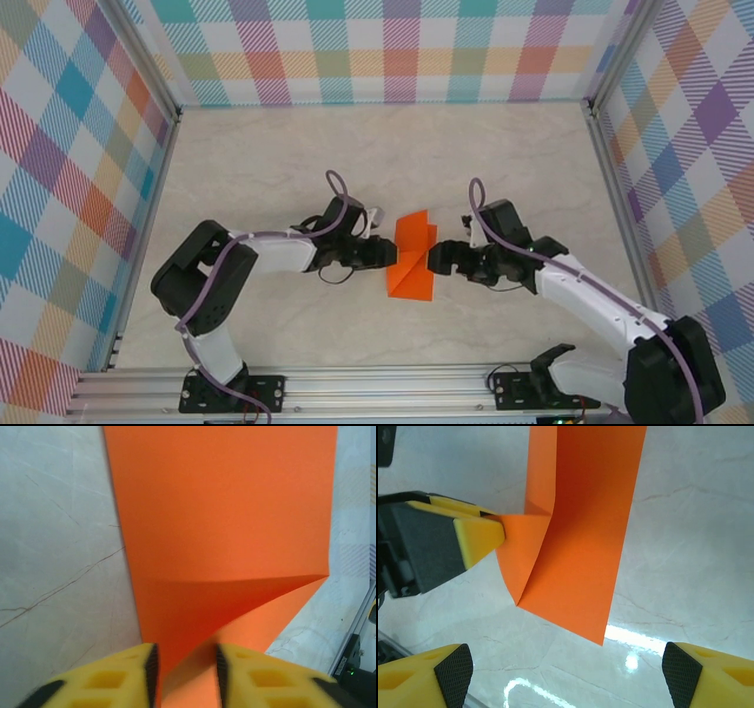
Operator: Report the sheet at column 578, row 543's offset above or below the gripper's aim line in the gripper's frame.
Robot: 9mm up
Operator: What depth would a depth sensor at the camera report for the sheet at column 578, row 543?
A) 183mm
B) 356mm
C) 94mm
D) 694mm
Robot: A
